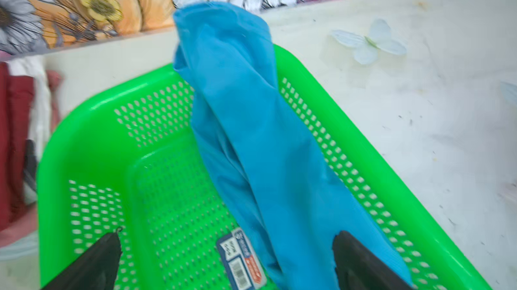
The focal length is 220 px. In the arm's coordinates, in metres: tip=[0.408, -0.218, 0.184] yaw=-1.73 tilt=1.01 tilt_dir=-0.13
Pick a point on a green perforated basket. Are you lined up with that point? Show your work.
Green perforated basket: at (123, 173)
Going straight down, the gripper lands at: (233, 257)
Gap right in the picture ≈ -0.136 m
Gap up in the picture ≈ 0.088 m
Picture right, in the arm's axes = (cos(yaw), sin(yaw)) = (cos(-1.73), sin(-1.73)) = (-0.159, -0.987)
Picture up, in the arm's axes = (-sin(yaw), cos(yaw)) = (0.987, -0.159)
Move = gap right × picture right + gap up × picture up = -0.136 × (-0.159, -0.987) + 0.088 × (0.987, -0.159) = (0.108, 0.120) m
New position = tip + move = (0.408, -0.218) + (0.108, 0.120) = (0.516, -0.098) m
Length of the move = √(0.108² + 0.120²) = 0.161 m
Lined up (within 0.02 m)? 0.161 ≥ 0.02, so no
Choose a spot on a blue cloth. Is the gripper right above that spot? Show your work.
Blue cloth: at (290, 203)
Going straight down, the gripper lands at: (233, 257)
Gap right in the picture ≈ 0.057 m
Gap up in the picture ≈ 0.040 m
Picture right, in the arm's axes = (cos(yaw), sin(yaw)) = (cos(-1.73), sin(-1.73)) = (-0.159, -0.987)
Picture up, in the arm's axes = (-sin(yaw), cos(yaw)) = (0.987, -0.159)
Move = gap right × picture right + gap up × picture up = 0.057 × (-0.159, -0.987) + 0.040 × (0.987, -0.159) = (0.030, -0.063) m
New position = tip + move = (0.408, -0.218) + (0.030, -0.063) = (0.438, -0.281) m
Length of the move = √(0.030² + (-0.063)²) = 0.070 m
Lined up (within 0.02 m)? 0.070 ≥ 0.02, so no
